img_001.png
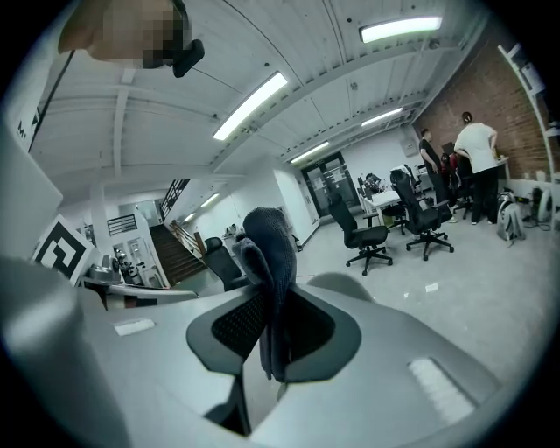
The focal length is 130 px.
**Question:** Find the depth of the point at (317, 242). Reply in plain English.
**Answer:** From the viewpoint of this photo, the point at (317, 242) is 3.5 metres away.

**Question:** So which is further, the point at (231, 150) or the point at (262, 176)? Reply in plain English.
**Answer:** Of the point at (231, 150) and the point at (262, 176), the one farther from the camera is the point at (262, 176).

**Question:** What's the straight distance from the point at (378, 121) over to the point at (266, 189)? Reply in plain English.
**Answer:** Going straight from the point at (378, 121) to the point at (266, 189) covers 4.1 metres.

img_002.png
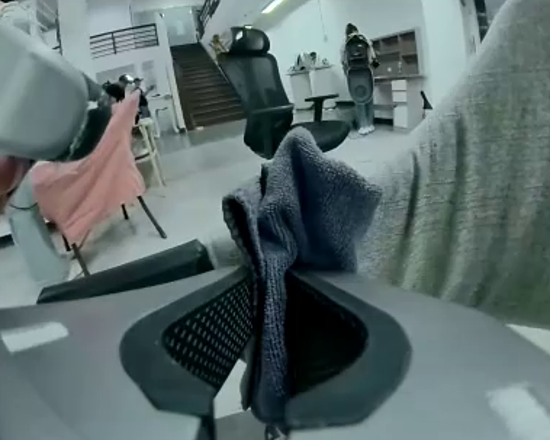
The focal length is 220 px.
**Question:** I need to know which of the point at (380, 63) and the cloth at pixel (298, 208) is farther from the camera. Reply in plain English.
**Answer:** Of the point at (380, 63) and the cloth at pixel (298, 208), the one with the larger depth is the point at (380, 63).

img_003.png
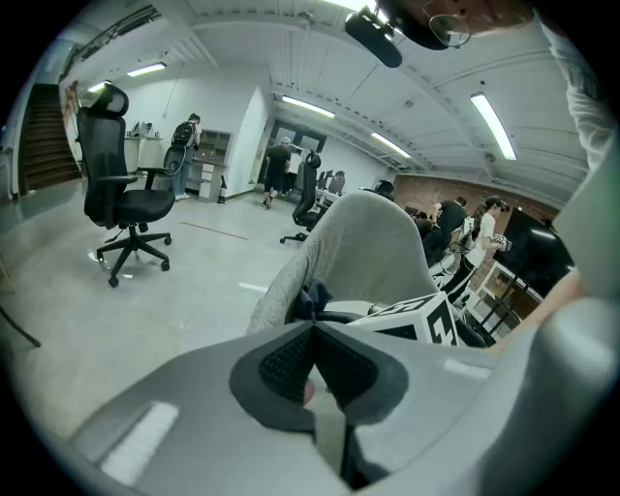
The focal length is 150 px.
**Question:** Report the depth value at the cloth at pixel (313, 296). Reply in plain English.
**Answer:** Measured from the camera, the cloth at pixel (313, 296) is 0.2 metres away.

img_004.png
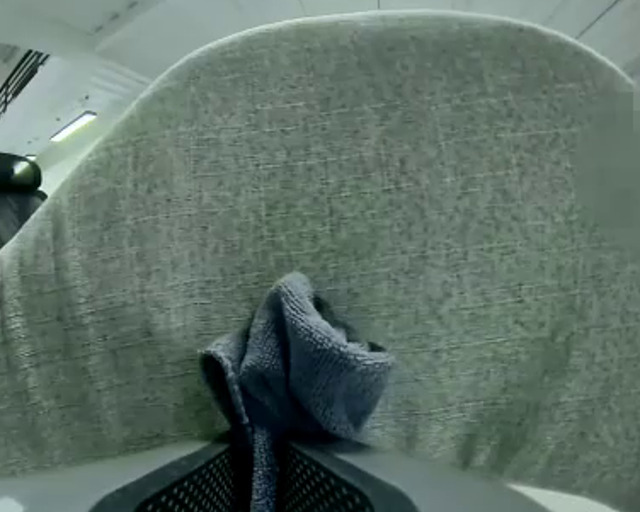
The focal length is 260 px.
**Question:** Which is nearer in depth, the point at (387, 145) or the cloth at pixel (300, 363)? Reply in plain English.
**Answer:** In this photo, of the point at (387, 145) and the cloth at pixel (300, 363), the one closer to the camera is the cloth at pixel (300, 363).

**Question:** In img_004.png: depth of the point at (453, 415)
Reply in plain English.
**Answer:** The camera is separated from the point at (453, 415) by 0.1 metres.

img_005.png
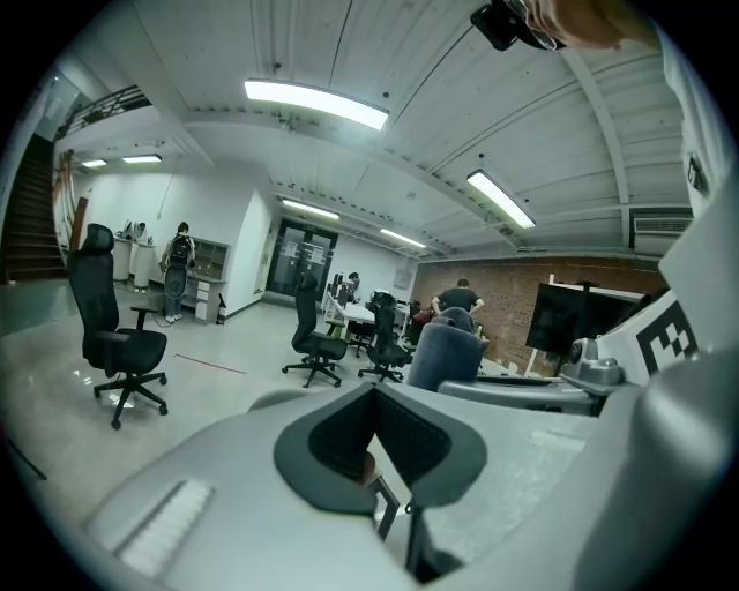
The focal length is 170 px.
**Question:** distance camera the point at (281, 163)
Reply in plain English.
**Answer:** In this image, the depth of the point at (281, 163) is roughly 2.3 metres.

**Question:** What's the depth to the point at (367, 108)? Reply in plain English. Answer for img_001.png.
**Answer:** The scene depth at the point at (367, 108) is 2.4 metres.

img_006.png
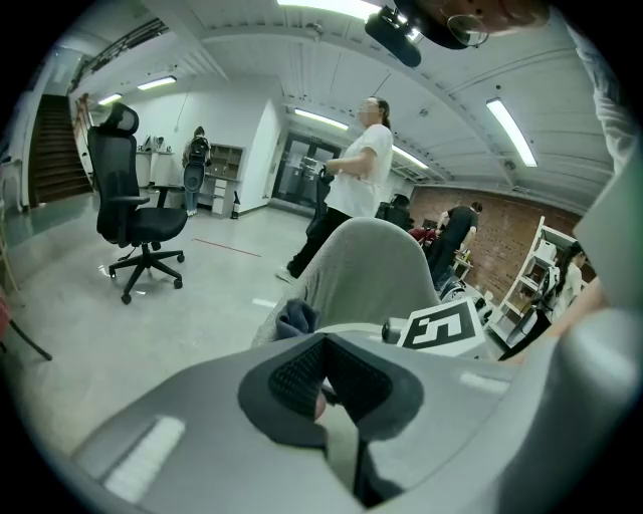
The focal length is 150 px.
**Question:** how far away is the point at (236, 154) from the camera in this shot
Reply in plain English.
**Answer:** The distance between the lens and the point at (236, 154) is 2.2 metres.

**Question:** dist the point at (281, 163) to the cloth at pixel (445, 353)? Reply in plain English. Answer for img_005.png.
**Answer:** Between the point at (281, 163) and the cloth at pixel (445, 353), the distance is 3.5 metres.

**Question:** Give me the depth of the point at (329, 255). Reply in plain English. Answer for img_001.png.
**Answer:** The range from the camera to the point at (329, 255) is 2.4 metres.

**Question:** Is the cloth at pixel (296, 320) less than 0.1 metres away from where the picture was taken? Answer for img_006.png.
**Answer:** no

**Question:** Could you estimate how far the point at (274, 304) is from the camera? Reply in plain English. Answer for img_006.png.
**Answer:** The point at (274, 304) has a depth from the camera of 1.1 metres.

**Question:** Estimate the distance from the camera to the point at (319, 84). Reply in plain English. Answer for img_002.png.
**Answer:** Looking through the camera, the point at (319, 84) is about 3.2 metres away.

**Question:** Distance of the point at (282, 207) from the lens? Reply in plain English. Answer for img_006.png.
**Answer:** Along the camera's viewing axis, the point at (282, 207) is 4.5 metres out.

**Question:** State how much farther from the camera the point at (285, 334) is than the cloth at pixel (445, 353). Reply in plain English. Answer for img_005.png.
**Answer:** Relative to the camera, the point at (285, 334) is deeper than the cloth at pixel (445, 353) by 2.7 metres.

